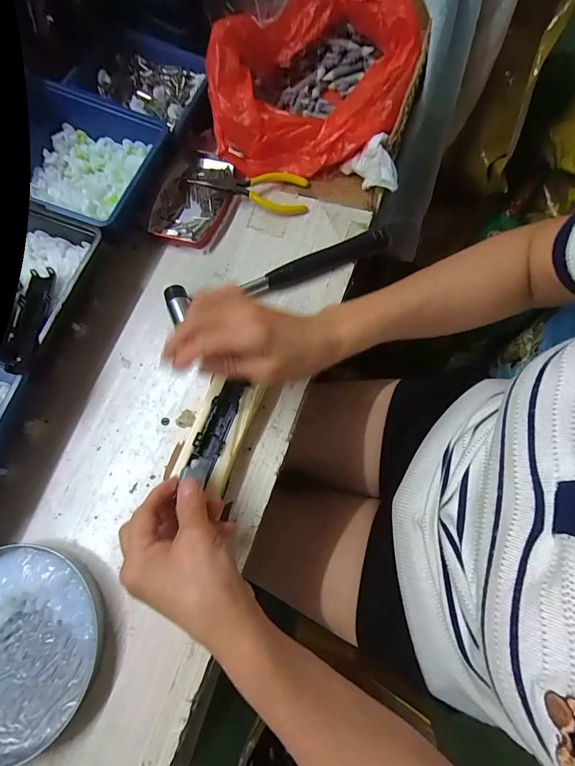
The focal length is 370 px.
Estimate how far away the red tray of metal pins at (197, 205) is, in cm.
41.9
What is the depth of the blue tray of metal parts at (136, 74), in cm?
43.0
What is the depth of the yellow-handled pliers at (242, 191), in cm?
41.1
